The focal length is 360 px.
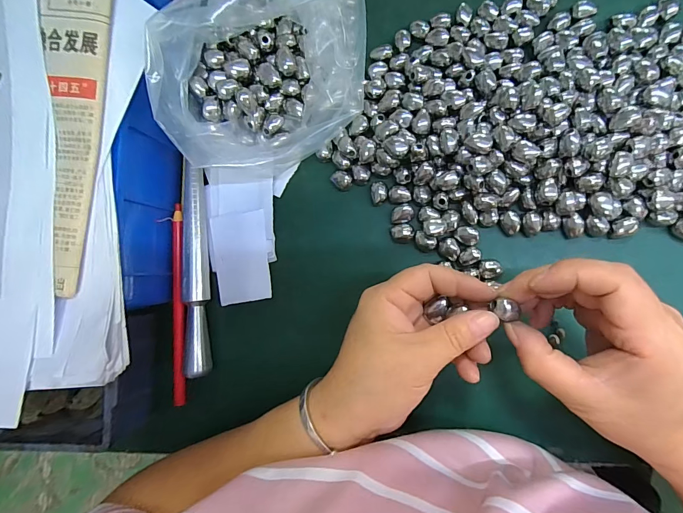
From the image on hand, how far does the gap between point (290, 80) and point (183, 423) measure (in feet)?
0.954

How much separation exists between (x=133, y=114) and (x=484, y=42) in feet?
0.928

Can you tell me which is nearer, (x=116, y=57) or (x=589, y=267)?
(x=589, y=267)

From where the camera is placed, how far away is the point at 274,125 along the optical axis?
288 mm

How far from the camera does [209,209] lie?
1.081 feet

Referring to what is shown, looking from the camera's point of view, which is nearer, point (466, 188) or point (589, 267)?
point (589, 267)

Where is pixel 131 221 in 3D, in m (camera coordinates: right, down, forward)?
(-0.157, -0.028, 0.284)

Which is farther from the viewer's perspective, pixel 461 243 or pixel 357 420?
pixel 461 243

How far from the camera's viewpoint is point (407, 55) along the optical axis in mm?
297

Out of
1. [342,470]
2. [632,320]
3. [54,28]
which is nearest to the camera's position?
[632,320]

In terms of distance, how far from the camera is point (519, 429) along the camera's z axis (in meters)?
0.271

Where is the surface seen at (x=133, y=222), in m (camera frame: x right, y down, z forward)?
(-0.157, -0.027, 0.287)

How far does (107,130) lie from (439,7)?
0.283 m

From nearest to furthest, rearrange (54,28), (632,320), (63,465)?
1. (632,320)
2. (54,28)
3. (63,465)

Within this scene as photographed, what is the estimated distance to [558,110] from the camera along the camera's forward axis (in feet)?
0.805

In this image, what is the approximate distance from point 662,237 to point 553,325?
0.356 feet

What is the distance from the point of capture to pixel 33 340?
247mm

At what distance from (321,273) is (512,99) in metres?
0.206

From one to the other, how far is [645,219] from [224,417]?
368 millimetres

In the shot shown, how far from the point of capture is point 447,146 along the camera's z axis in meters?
0.264

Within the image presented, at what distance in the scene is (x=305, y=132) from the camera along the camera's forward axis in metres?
0.297

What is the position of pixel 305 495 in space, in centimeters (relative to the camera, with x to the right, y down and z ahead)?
(-1.6, 11.7, 18.8)

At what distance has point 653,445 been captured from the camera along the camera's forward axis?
176 millimetres
